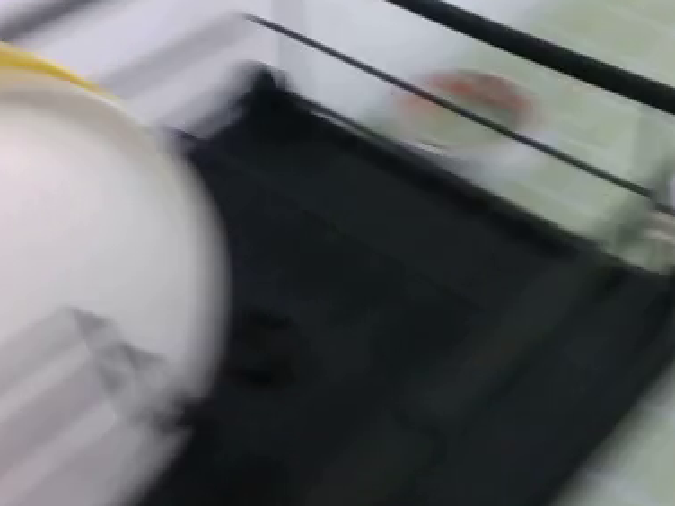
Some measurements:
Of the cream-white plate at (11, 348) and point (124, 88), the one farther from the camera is point (124, 88).
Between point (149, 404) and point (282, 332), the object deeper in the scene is point (282, 332).
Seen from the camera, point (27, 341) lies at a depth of 16.8 inches.
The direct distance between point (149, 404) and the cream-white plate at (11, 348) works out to 3.0 inches.
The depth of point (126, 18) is 22.0 inches.
